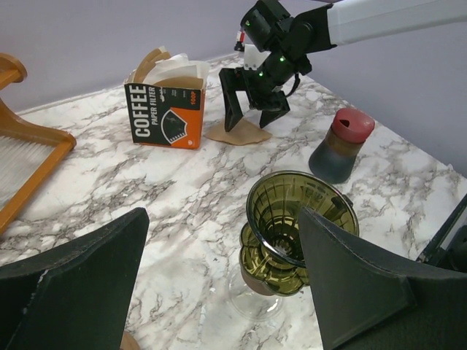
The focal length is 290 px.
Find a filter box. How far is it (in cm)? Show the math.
Position in the image: (166, 109)
Edges: (128, 112), (203, 112)
Size in pixels = 203 - 128 = 75 px
Real size ≈ 13.7 cm
Depth = focal length * real size / size in pixels = 290 * 13.7 / 75 = 53.0 cm
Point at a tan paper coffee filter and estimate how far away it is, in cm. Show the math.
Position in the image: (245, 133)
Edges: (205, 135), (264, 130)
Size in pixels = sqrt((264 - 205)^2 + (135 - 130)^2) = 59 px
Real size ≈ 13.7 cm
Depth = focal length * real size / size in pixels = 290 * 13.7 / 59 = 67.3 cm
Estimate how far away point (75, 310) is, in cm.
8.2
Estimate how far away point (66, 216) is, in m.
0.455
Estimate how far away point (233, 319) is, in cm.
39.0
